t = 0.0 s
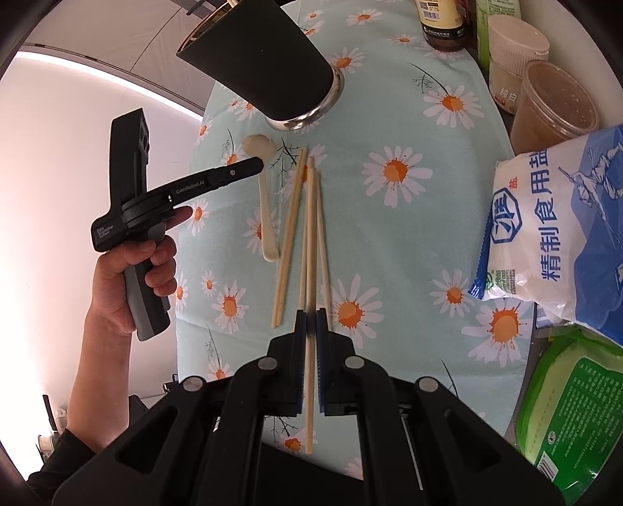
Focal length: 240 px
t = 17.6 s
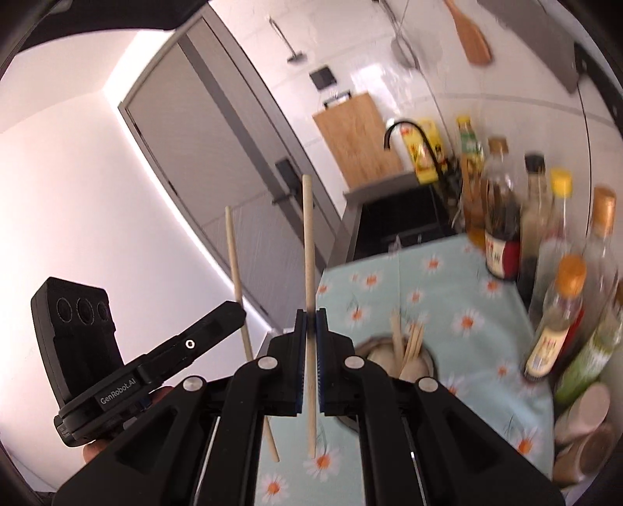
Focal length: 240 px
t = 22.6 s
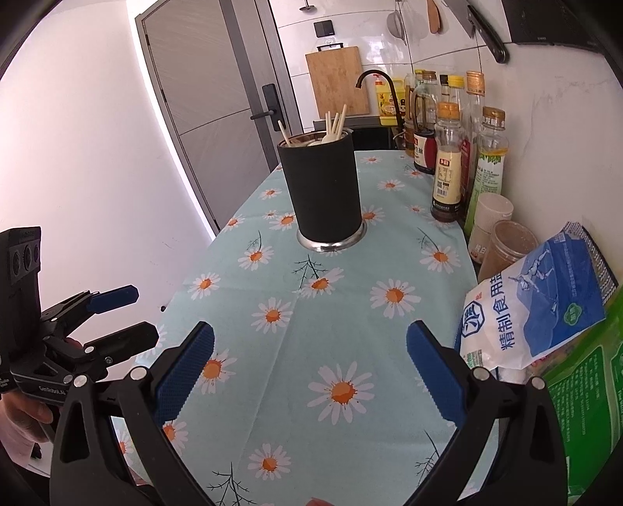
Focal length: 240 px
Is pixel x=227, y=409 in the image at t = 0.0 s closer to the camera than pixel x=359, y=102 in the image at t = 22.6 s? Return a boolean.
True

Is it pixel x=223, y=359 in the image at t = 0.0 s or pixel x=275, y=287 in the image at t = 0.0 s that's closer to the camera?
Pixel x=275, y=287 in the image at t = 0.0 s

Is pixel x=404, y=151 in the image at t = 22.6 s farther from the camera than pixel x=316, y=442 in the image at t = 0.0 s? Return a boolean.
True

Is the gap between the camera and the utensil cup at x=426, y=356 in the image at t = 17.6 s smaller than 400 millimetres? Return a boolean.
True

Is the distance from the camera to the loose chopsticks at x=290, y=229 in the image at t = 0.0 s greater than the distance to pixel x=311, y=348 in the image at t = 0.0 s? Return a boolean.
True

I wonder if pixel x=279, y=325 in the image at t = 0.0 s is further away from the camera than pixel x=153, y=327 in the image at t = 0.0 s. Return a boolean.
True

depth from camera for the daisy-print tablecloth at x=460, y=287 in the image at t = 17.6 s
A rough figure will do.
398 millimetres

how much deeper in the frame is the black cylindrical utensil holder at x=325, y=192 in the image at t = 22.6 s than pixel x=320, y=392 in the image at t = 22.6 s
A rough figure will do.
102 millimetres

